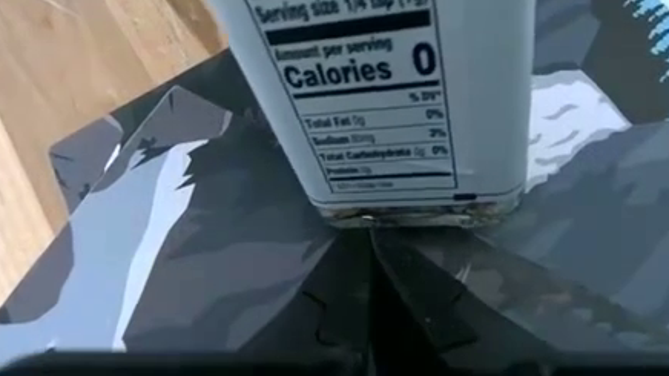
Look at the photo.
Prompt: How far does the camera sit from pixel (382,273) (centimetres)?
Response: Estimated at 8.4 centimetres.

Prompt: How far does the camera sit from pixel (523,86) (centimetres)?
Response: Estimated at 6.8 centimetres.

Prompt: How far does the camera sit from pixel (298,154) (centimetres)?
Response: Estimated at 7.9 centimetres.

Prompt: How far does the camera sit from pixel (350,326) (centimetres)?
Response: Estimated at 6.3 centimetres.

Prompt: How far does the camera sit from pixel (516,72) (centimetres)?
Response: Estimated at 6.6 centimetres.

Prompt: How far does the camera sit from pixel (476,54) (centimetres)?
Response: Estimated at 6.3 centimetres.

